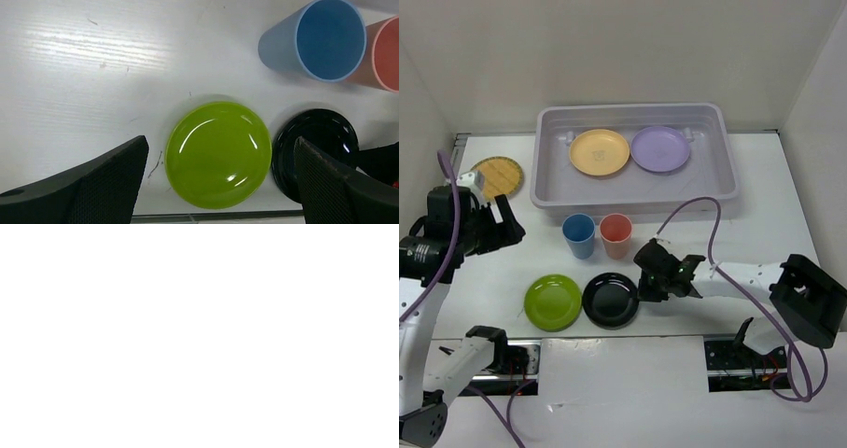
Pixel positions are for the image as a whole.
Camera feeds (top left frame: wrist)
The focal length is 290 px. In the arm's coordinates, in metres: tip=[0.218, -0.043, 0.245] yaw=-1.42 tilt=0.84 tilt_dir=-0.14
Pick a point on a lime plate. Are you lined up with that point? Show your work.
Lime plate: pixel (218, 153)
Where the gripper would land if it went straight down: (173, 105)
Gap right in the picture: about 0.061 m
Gap up in the picture: about -0.068 m
Picture right, in the arm's axes = (cos(yaw), sin(yaw)) = (cos(-1.42), sin(-1.42)) = (0.150, -0.989)
Picture up, in the arm's axes = (-sin(yaw), cos(yaw)) = (0.989, 0.150)
Move = gap right * picture right + gap up * picture up = 0.061 * (0.150, -0.989) + (-0.068) * (0.989, 0.150) = (-0.058, -0.071) m
New position = tip + move = (0.218, -0.043) + (-0.058, -0.071) = (0.160, -0.114) m
Length of the move = sqrt((-0.058)^2 + (-0.071)^2) = 0.092 m
Lined up (within 0.02 m)? 0.092 >= 0.02, so no
